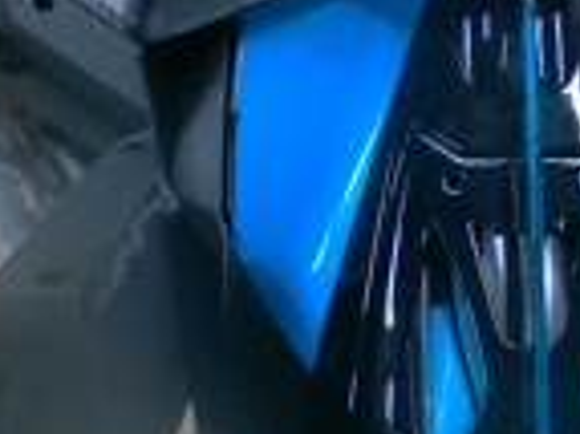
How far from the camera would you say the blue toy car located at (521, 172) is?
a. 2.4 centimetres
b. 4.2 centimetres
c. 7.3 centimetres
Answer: c
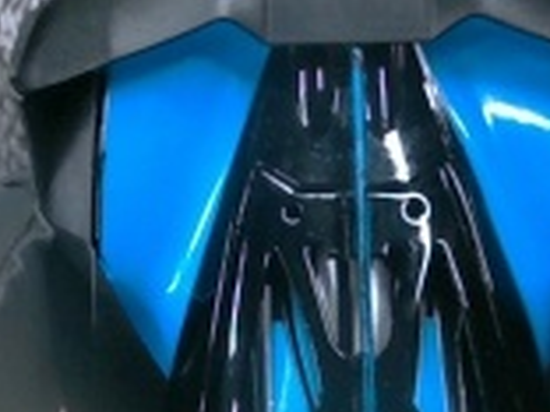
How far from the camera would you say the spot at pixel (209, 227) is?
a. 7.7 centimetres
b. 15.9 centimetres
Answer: a
